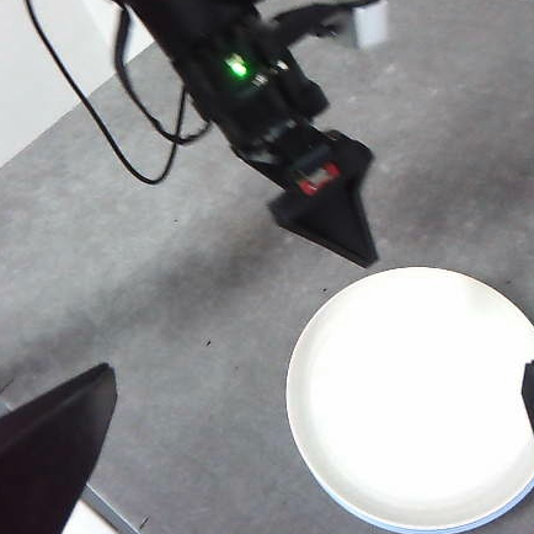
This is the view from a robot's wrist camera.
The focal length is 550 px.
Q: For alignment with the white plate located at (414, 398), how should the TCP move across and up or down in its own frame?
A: 0.076 m to the right and 0.201 m down
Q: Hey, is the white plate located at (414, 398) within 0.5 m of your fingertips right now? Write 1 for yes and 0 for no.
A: 1
